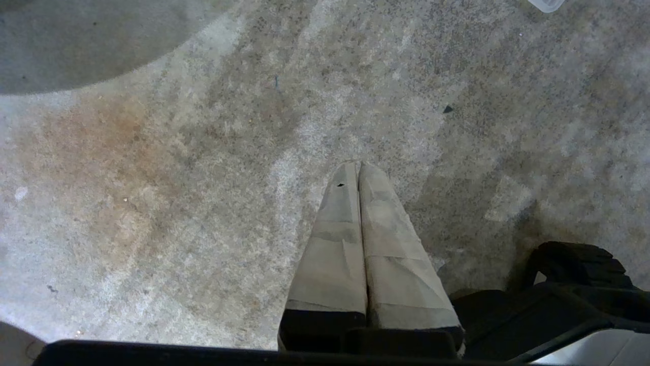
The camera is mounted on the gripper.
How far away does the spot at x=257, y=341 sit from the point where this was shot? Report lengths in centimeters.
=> 56.8 centimeters.
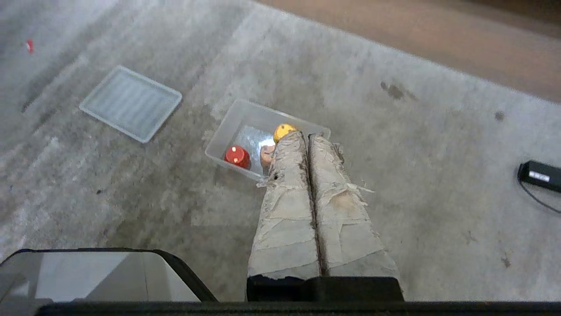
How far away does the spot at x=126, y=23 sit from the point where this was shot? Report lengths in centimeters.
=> 99.2 centimeters.
